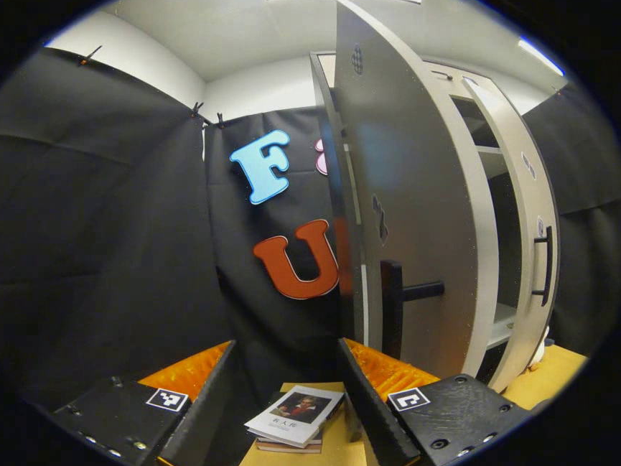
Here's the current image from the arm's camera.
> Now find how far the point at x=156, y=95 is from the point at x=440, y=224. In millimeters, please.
891mm.
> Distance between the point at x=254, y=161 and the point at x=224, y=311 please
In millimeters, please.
680mm.
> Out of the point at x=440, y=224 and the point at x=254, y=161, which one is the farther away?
The point at x=254, y=161.
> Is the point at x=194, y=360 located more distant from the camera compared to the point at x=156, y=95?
No.
